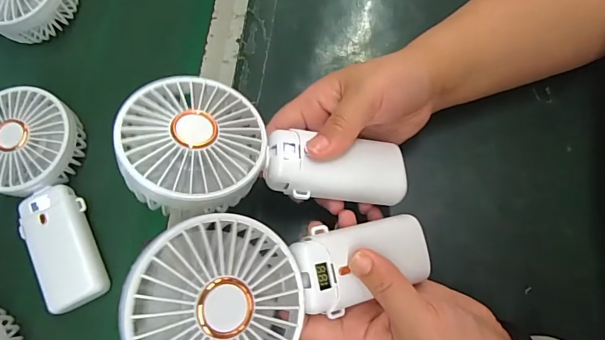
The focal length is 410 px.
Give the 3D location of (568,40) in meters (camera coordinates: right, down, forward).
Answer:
(0.193, -0.094, 0.307)

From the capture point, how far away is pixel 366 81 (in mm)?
264

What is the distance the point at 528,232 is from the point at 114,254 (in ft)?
1.06

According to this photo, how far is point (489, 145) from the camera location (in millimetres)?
343

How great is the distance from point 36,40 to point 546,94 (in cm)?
46.5

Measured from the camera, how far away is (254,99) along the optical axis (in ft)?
1.15

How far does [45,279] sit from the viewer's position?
11.74 inches

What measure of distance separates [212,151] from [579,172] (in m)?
0.29

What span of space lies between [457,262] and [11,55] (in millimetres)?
443

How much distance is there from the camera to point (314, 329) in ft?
0.79

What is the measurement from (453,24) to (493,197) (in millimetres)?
135

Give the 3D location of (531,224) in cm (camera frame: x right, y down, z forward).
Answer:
(17.3, 4.1, 31.8)

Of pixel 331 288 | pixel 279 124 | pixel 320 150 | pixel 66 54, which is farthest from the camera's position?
pixel 66 54

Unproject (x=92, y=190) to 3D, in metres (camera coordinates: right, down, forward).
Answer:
(-0.179, 0.017, 0.343)

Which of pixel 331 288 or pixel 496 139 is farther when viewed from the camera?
pixel 496 139

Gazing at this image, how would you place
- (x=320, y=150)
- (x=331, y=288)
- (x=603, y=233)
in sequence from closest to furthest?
(x=331, y=288), (x=320, y=150), (x=603, y=233)

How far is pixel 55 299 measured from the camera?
29.5 centimetres

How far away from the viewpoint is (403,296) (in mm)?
222

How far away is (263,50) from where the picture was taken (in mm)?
367

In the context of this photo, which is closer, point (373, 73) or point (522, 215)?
point (373, 73)

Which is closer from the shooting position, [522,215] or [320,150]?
[320,150]

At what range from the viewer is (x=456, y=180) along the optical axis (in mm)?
331
